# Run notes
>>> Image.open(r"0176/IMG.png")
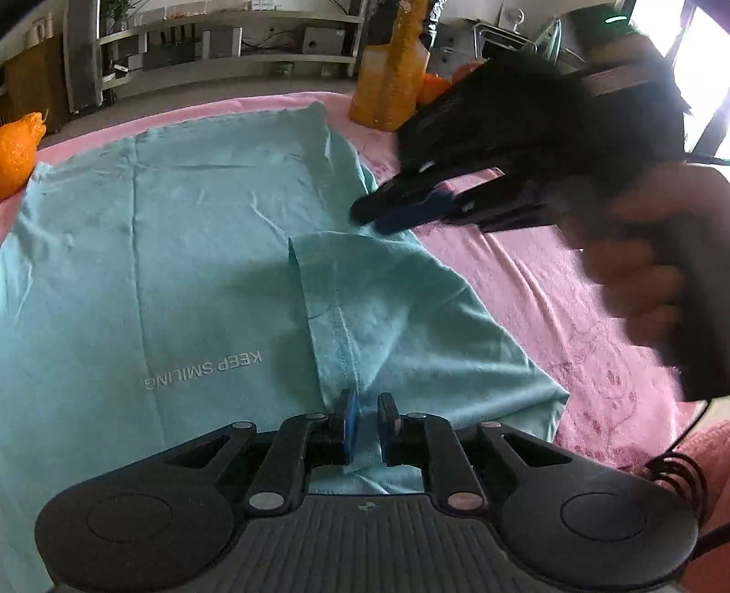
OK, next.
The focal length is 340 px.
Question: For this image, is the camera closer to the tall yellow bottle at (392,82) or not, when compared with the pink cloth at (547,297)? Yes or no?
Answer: No.

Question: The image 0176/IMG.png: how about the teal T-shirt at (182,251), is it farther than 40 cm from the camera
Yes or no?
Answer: No.

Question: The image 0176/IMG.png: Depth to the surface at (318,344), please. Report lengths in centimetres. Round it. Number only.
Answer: 17

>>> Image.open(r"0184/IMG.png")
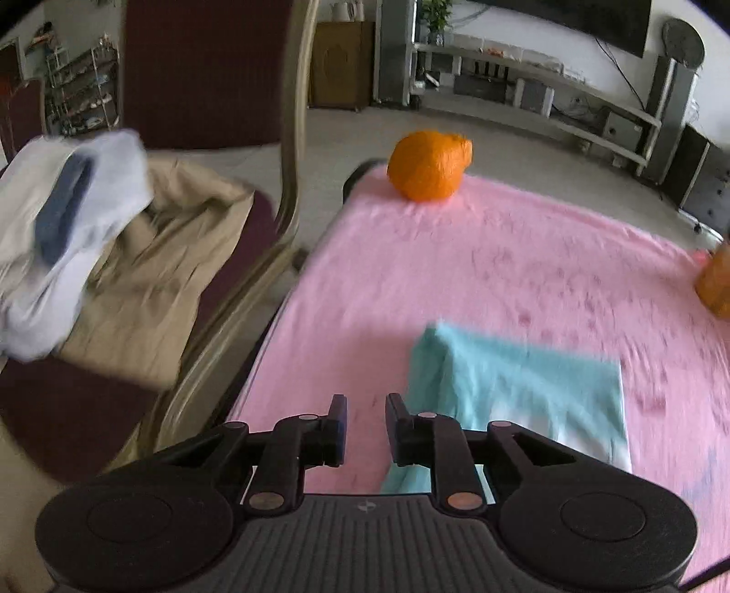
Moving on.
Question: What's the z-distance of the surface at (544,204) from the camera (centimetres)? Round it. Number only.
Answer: 44

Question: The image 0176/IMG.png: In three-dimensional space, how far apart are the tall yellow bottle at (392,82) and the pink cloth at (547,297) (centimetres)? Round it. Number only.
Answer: 31

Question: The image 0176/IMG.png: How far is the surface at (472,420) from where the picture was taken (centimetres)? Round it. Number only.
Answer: 16

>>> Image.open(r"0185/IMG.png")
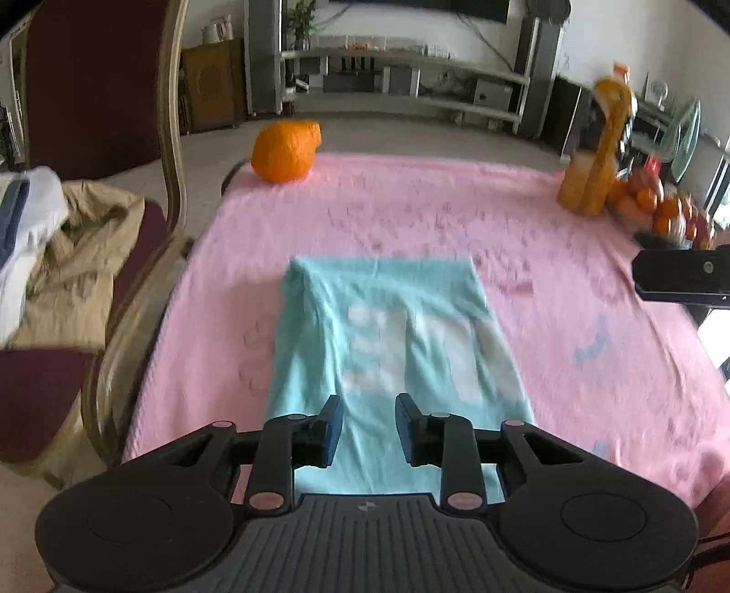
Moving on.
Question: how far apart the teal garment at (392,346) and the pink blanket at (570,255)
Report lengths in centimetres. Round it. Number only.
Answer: 31

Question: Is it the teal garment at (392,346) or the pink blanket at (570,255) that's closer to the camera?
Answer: teal garment

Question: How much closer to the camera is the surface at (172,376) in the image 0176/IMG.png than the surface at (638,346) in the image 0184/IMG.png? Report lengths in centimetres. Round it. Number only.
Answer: 13

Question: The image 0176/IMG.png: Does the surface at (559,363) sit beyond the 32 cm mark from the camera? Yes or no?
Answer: No.

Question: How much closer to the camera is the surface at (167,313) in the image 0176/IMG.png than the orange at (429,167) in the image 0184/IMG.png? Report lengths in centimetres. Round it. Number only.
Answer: 19

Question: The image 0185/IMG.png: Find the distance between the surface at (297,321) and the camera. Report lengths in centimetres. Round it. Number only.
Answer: 28

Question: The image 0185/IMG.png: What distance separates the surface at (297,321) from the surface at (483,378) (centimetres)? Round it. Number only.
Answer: 16

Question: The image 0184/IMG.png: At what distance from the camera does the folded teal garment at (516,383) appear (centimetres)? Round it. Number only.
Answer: 23

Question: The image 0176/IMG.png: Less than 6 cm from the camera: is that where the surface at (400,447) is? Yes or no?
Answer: No.

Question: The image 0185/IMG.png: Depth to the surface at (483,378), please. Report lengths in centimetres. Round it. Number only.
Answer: 26

